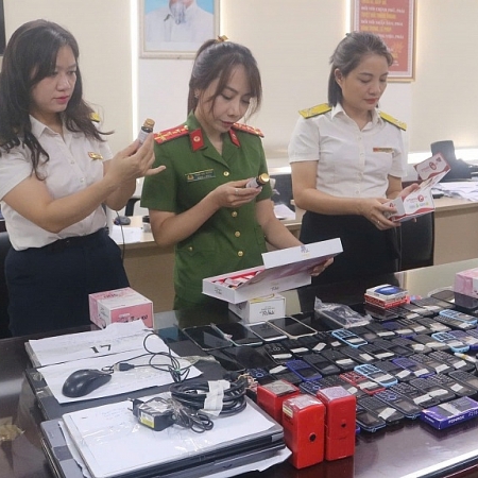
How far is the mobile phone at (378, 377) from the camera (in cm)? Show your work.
Opposite edges: (357, 365), (395, 384)
True size parallel to the image plane ≈ 7.5 cm
Size in the image = √((395 - 357)² + (384 - 365)²) = 42 px
Focal length ≈ 650 px
Depth = focal length × true size / size in the image = 650 × 7.5 / 42 = 116.1 cm
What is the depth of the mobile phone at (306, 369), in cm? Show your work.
Opposite edges: (285, 363), (321, 377)
True size parallel to the image plane ≈ 6.9 cm
Size in the image = √((321 - 285)² + (377 - 363)²) = 39 px
Depth = focal length × true size / size in the image = 650 × 6.9 / 39 = 115.0 cm
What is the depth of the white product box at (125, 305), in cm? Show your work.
Opposite edges: (89, 307), (153, 307)
True size parallel to the image plane ≈ 13.9 cm
Size in the image = 153 - 89 = 64 px
Depth = focal length × true size / size in the image = 650 × 13.9 / 64 = 141.2 cm
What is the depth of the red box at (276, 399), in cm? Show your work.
Opposite edges: (288, 381), (267, 413)
True size parallel to the image plane ≈ 5.7 cm
Size in the image = √((288 - 267)² + (413 - 381)²) = 38 px
Depth = focal length × true size / size in the image = 650 × 5.7 / 38 = 97.5 cm
